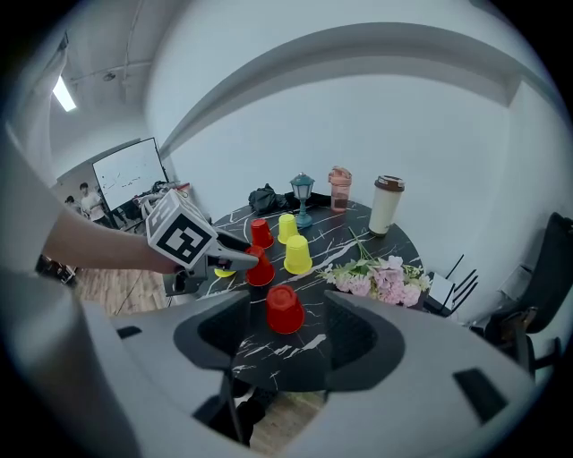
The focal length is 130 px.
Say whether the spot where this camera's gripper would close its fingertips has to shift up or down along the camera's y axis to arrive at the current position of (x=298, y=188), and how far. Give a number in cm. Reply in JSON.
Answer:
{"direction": "up", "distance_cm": 17.8}

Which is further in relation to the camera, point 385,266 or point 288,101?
point 288,101

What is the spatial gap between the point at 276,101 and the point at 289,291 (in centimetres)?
90.8

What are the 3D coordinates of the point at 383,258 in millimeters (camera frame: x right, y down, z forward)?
(277, 87, 328)

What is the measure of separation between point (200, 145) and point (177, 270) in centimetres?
158.6

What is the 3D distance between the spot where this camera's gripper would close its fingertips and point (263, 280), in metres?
0.216

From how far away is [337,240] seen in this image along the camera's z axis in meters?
0.417

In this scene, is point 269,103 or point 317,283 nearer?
point 317,283

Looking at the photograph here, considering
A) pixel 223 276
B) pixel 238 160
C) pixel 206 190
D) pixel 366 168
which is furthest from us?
pixel 206 190

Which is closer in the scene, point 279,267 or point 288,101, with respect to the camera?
point 279,267

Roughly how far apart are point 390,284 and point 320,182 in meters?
0.642

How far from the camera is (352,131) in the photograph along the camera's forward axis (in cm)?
50.2

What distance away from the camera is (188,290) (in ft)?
0.611

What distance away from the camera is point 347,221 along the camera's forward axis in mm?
501

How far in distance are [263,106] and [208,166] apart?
3.215 ft

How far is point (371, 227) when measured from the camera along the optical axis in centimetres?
41.9

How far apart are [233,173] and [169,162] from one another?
7.201 ft

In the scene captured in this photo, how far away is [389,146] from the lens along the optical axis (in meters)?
0.449

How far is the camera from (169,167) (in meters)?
2.163

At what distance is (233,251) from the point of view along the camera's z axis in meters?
0.228

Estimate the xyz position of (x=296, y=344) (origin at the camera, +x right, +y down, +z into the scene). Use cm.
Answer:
(1.9, 20.6, 19.2)

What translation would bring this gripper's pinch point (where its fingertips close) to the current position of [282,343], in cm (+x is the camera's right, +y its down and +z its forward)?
(0.1, 15.3, 9.0)

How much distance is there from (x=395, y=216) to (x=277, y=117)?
83.8cm

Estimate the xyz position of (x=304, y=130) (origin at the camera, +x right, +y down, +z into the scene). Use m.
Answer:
(0.101, -0.513, 0.619)

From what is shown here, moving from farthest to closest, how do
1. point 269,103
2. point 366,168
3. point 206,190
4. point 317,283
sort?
point 206,190 > point 269,103 > point 366,168 > point 317,283

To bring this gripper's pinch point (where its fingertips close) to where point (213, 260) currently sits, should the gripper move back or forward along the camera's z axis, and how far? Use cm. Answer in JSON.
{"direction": "forward", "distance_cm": 9.3}

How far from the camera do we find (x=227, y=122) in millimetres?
858
